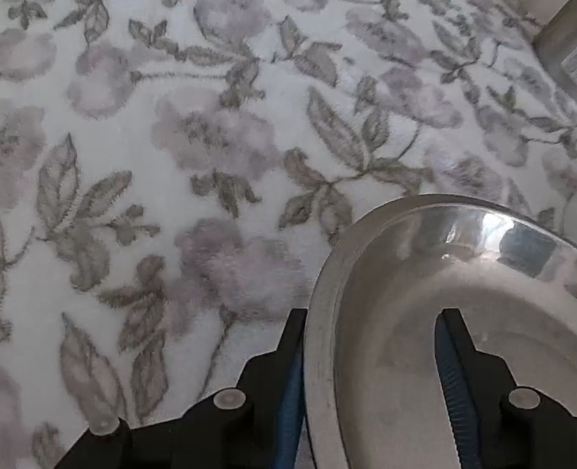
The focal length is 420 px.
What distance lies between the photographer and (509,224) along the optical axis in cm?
18.5

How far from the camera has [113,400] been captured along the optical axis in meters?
0.164

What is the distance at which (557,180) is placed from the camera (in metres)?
0.296

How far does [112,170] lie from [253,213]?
8.0 centimetres

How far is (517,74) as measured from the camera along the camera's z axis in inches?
13.75

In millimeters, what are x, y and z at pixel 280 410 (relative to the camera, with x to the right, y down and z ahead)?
(-3, 36, 80)

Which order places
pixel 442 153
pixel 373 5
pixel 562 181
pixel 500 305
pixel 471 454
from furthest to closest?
pixel 373 5 > pixel 562 181 > pixel 442 153 > pixel 500 305 > pixel 471 454

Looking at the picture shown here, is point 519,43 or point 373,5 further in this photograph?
point 519,43

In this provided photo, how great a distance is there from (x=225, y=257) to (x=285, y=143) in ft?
0.259

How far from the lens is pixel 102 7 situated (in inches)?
9.84

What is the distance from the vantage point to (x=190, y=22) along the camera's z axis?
0.262 meters

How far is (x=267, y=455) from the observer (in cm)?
7.0

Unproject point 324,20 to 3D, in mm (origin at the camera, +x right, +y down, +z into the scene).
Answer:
(22, -168, 299)

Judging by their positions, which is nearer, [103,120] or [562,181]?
[103,120]

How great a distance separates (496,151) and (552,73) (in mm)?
188

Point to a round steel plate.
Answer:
(510,359)

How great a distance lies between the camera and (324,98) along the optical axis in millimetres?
261

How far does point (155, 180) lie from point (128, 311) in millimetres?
69
